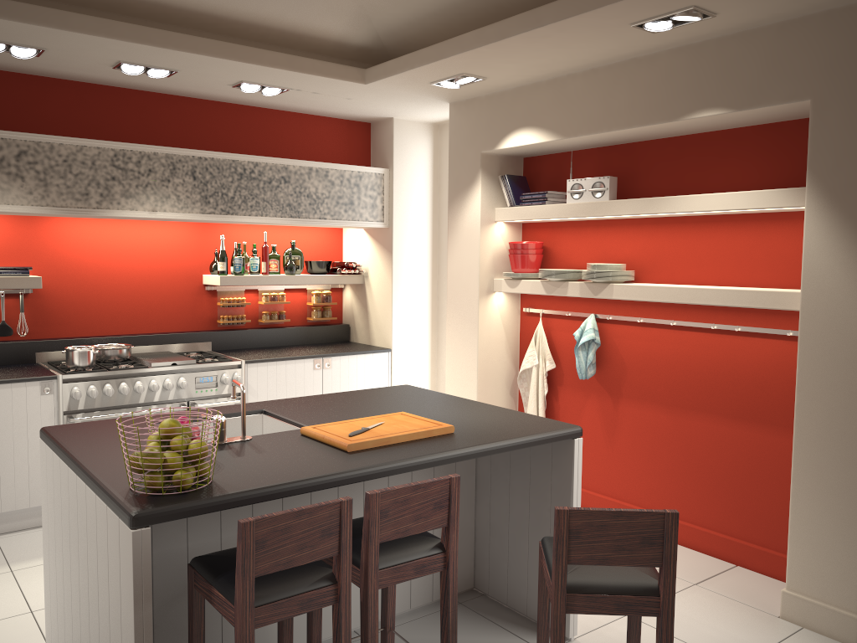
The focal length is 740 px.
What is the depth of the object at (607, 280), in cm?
492.2
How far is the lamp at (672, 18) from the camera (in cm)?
369.1
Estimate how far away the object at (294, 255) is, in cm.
658.7
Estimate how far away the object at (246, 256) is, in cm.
628.9
